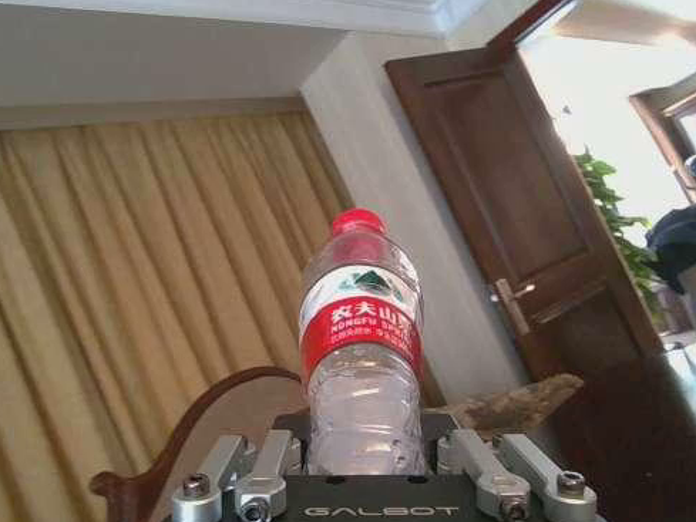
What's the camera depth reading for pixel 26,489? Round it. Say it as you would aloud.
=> Six feet.
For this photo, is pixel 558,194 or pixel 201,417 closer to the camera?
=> Pixel 201,417.
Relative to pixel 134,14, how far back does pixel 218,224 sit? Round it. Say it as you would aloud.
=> Three feet.
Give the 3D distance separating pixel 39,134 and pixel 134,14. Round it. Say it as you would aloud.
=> Three feet.
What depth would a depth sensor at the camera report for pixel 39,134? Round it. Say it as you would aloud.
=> Eight feet.
